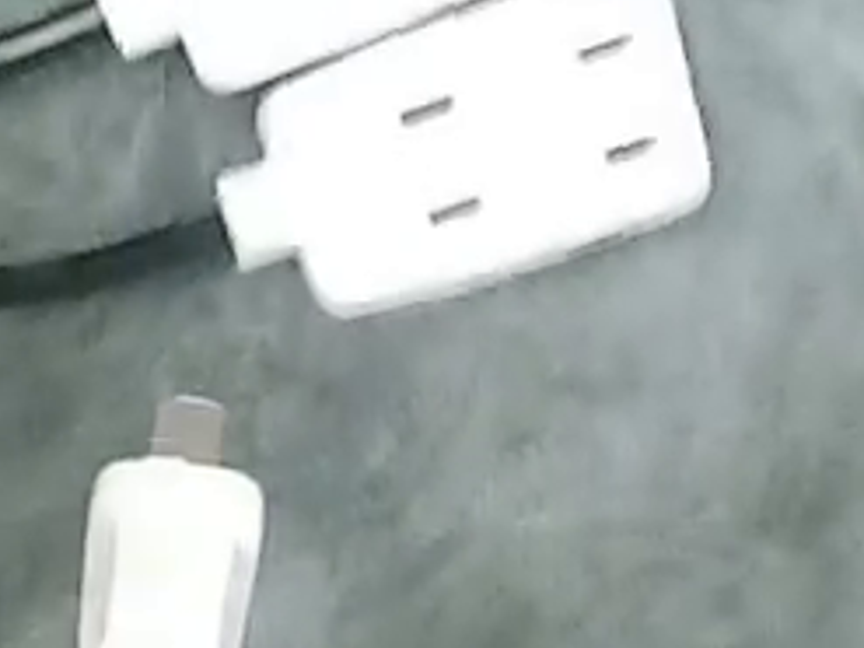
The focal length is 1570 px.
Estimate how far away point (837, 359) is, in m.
0.22
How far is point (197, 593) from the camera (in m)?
0.13
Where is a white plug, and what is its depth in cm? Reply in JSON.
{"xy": [522, 131], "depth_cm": 18.4}
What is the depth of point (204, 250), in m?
0.20
